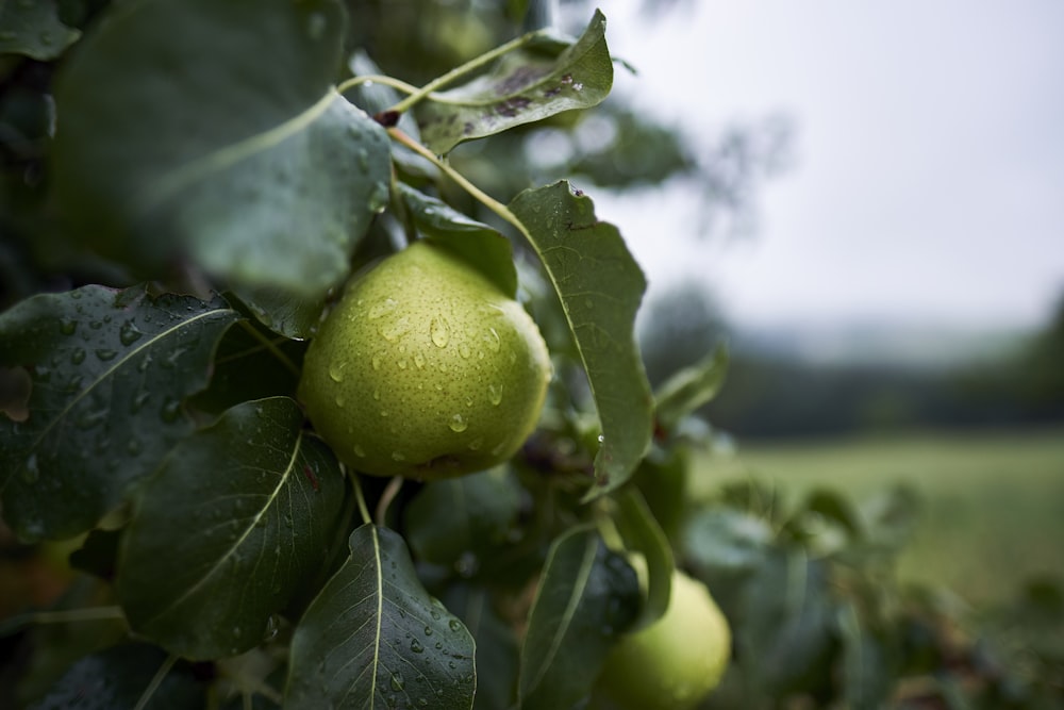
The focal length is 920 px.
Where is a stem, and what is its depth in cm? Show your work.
Pixel: (461, 71)
Edge pixels: (391, 110), (533, 33)
Apparent span = √((533 - 391)² + (110 - 33)²) = 162 px
True span ≈ 4.2 cm
Depth = focal length × true span / apparent span = 920 × 4.2 / 162 = 23.9 cm
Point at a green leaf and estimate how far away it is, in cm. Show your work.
Pixel: (597, 317)
Edge pixels: (561, 183), (629, 477)
Apparent span = √((629 - 561)² + (477 - 183)²) = 302 px
True span ≈ 7.2 cm
Depth = focal length × true span / apparent span = 920 × 7.2 / 302 = 21.9 cm
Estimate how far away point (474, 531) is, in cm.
29.9
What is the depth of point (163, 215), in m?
0.151
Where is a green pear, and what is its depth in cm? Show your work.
Pixel: (425, 369)
Edge pixels: (299, 386), (548, 355)
Apparent span = √((548 - 299)² + (386 - 355)²) = 251 px
True span ≈ 6.0 cm
Depth = focal length × true span / apparent span = 920 × 6.0 / 251 = 22.0 cm
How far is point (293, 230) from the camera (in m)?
0.166
